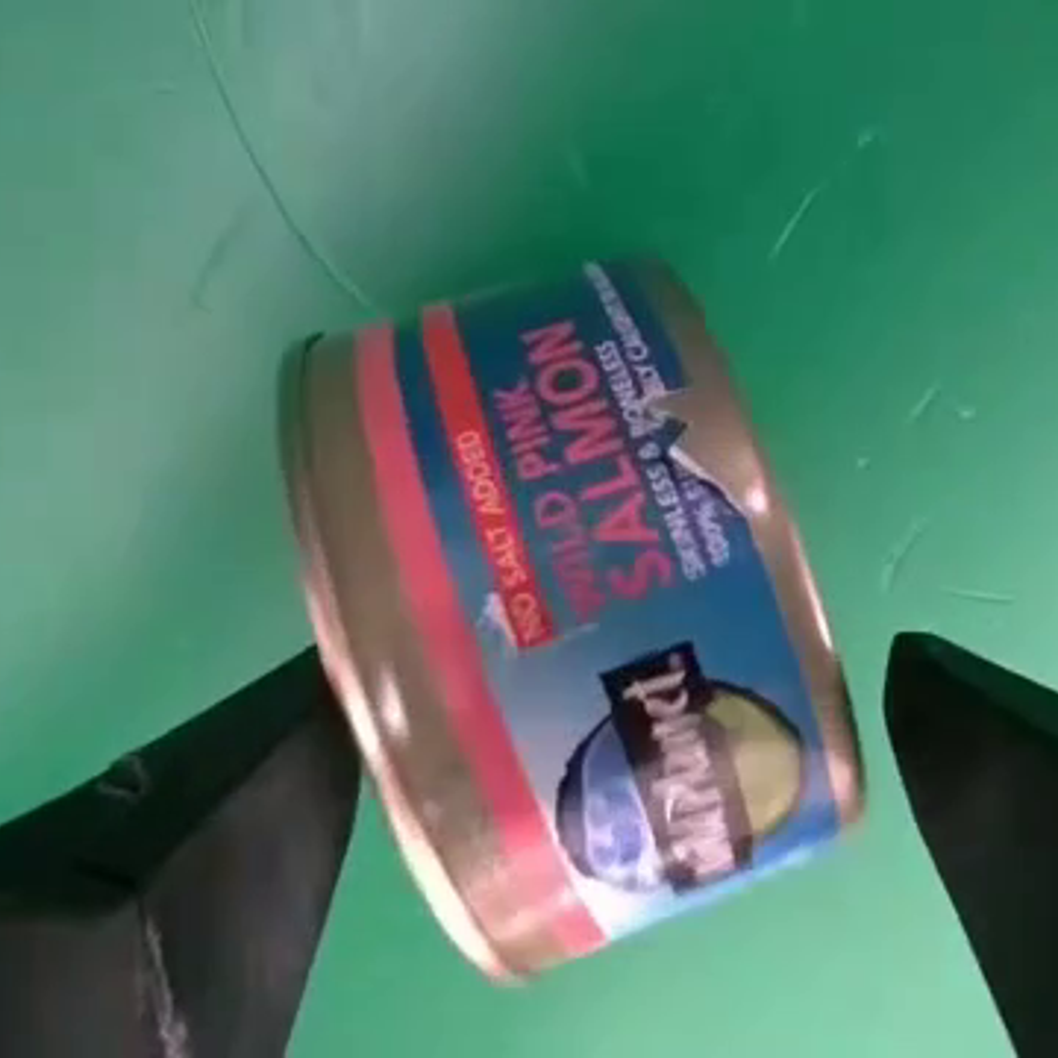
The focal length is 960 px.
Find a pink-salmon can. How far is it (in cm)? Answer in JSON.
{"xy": [565, 601], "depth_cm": 8.7}
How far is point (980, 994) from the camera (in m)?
0.23
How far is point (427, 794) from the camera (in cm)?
8.8
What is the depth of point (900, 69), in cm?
15.2
